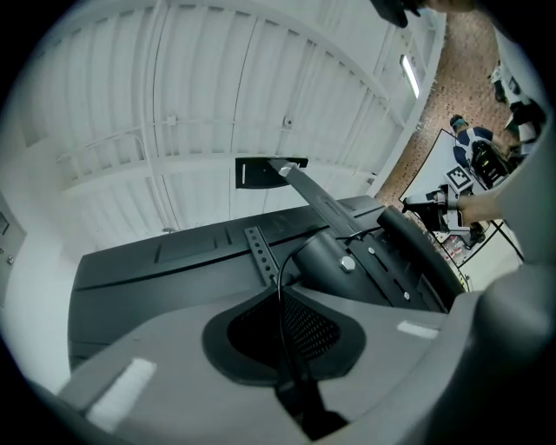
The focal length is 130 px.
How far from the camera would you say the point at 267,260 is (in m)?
0.212

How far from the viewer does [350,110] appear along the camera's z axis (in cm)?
142.5

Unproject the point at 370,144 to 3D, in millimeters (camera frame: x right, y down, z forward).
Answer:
(1922, -1612, 2114)

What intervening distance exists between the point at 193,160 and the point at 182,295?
49.91 inches

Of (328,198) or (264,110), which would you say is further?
(264,110)

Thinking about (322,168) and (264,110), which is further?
(322,168)

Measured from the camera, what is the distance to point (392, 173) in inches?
97.41

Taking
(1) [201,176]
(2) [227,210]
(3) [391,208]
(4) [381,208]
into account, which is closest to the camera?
(3) [391,208]

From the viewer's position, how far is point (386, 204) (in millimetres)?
2729

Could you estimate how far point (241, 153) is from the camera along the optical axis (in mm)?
1338

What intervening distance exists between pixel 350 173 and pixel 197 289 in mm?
2803

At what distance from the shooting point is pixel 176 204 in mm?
1365

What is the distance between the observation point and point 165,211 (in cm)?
132.9

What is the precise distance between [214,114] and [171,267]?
1355 mm

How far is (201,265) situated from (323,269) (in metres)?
0.211

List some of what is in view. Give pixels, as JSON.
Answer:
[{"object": "thin cable", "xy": [281, 322]}]

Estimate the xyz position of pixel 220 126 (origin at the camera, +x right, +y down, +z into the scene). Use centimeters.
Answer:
(-54.1, -93.0, 103.4)

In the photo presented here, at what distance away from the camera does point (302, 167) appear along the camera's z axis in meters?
0.460
